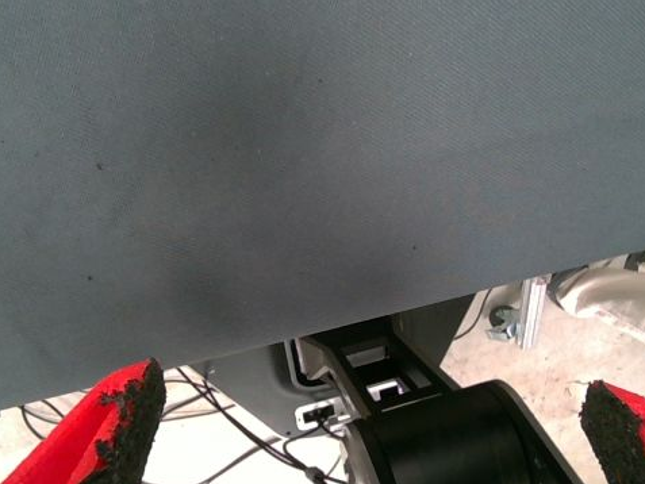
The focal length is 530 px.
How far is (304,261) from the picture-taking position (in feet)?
0.609

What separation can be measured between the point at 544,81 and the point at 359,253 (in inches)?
3.41

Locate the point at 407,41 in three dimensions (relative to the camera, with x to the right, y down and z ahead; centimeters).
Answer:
(2.6, -6.1, 16.2)

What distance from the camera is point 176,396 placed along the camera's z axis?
1240 millimetres

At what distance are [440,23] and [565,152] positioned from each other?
71 millimetres

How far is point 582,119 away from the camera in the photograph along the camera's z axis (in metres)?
0.190

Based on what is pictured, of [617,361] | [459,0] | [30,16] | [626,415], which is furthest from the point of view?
[617,361]

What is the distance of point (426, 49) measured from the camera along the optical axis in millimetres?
165

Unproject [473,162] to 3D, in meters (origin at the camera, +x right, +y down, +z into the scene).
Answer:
(0.053, -0.028, 0.186)

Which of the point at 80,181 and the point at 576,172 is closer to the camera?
the point at 80,181

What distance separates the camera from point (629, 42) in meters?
0.182

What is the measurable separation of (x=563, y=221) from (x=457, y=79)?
77 millimetres

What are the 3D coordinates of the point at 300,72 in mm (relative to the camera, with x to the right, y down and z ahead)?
(-6, -50, 158)

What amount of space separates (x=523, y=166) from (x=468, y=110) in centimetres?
3.4

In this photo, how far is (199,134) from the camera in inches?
6.22

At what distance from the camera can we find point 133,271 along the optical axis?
0.559 feet

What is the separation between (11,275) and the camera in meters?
0.161

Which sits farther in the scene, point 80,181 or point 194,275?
point 194,275

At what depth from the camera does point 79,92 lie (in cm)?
14.5

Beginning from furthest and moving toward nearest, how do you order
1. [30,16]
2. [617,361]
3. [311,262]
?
[617,361] > [311,262] > [30,16]

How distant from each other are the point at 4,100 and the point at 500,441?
1.518 feet

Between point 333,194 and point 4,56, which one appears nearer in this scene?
point 4,56

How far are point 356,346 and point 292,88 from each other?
2.094 feet
